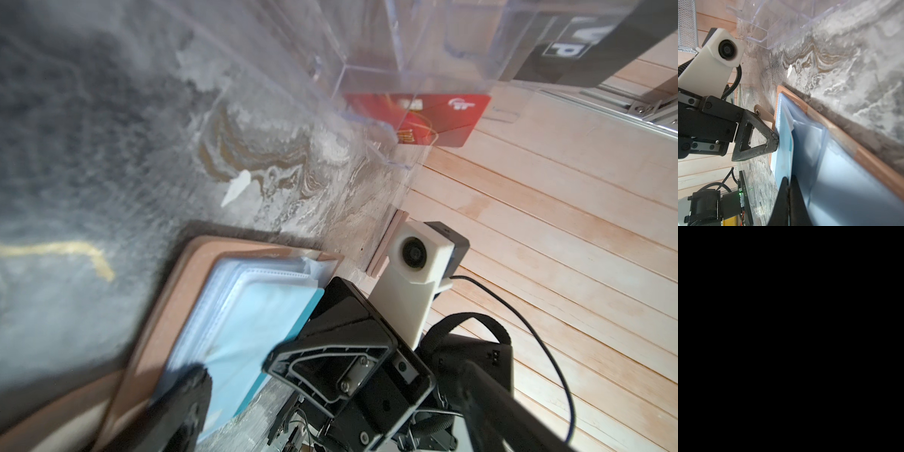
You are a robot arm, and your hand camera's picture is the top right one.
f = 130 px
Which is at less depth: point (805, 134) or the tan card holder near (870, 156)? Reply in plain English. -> Point (805, 134) and the tan card holder near (870, 156) differ in depth, and the closer of them is the tan card holder near (870, 156).
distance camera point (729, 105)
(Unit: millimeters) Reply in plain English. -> The range from the camera to point (729, 105) is 162 mm.
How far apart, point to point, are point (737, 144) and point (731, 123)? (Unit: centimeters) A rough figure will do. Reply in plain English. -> Measured point to point, point (737, 144) and point (731, 123) are 3 cm apart.
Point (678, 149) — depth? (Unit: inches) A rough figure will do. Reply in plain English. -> The depth of point (678, 149) is 5 in.
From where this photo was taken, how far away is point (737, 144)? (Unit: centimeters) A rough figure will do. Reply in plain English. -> The depth of point (737, 144) is 17 cm.
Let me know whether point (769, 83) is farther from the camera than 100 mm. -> Yes.
